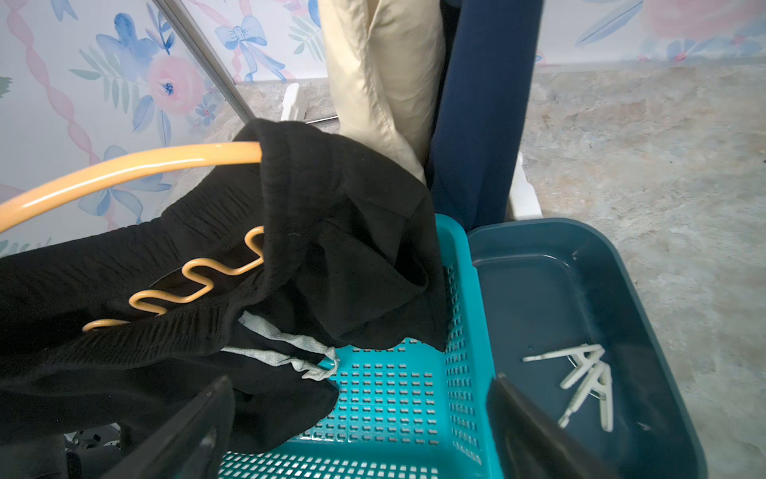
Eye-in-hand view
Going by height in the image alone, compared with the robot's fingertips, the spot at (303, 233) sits higher.
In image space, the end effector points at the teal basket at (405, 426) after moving down.
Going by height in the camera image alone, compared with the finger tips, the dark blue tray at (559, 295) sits higher.
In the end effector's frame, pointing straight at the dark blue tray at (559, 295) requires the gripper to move down.
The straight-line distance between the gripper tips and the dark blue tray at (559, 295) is 33 cm.
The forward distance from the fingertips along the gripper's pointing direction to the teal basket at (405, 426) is 13 cm.
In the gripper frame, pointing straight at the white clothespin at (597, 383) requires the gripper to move down.
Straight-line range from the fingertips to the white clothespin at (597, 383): 31 cm.
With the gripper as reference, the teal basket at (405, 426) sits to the right.
